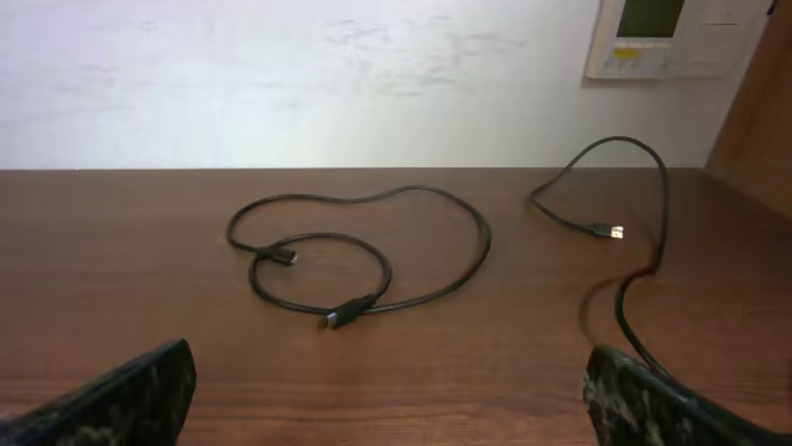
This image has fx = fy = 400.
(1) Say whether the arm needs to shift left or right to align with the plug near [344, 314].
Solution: The answer is left.
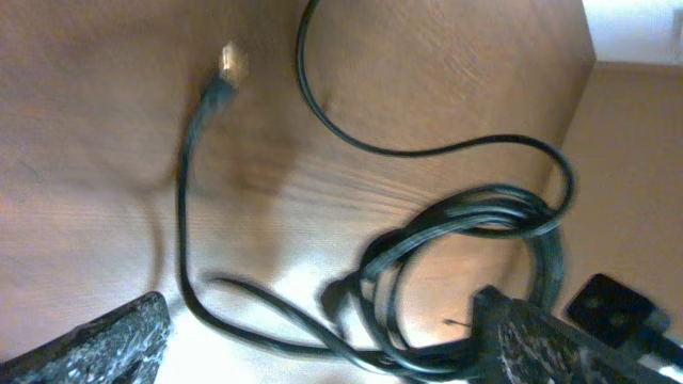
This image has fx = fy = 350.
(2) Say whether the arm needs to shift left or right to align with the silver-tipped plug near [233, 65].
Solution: The answer is left.
